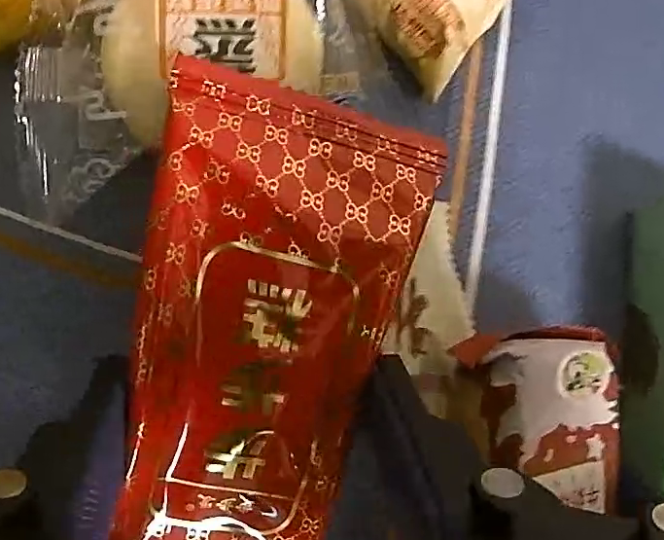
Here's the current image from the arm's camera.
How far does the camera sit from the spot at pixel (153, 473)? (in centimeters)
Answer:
approx. 11.1 centimetres
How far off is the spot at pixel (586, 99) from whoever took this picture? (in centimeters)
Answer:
approx. 20.6 centimetres
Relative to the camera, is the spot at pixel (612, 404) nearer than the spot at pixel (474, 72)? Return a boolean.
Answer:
true
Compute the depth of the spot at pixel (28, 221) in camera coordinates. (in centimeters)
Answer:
approx. 14.5 centimetres
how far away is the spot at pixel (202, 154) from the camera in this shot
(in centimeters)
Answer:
approx. 10.5 centimetres
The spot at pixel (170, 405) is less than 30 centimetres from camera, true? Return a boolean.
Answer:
true
